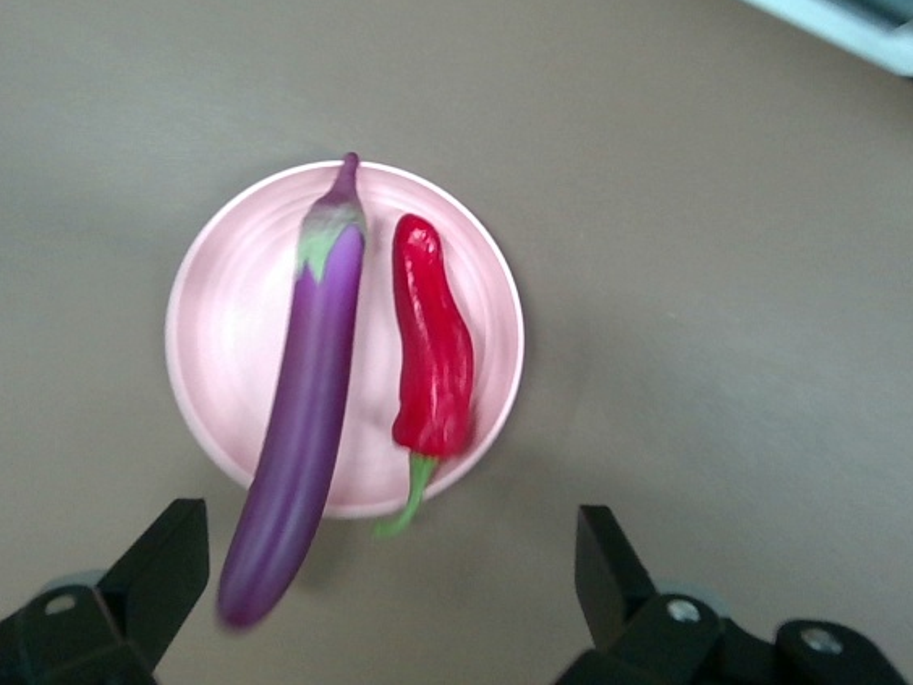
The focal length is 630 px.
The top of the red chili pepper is 3.9 cm above the work surface.
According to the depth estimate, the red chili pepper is 33.8 cm from the camera.
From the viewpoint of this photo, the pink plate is 36.5 cm away.
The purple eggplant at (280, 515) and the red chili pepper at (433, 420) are 9.1 cm apart.
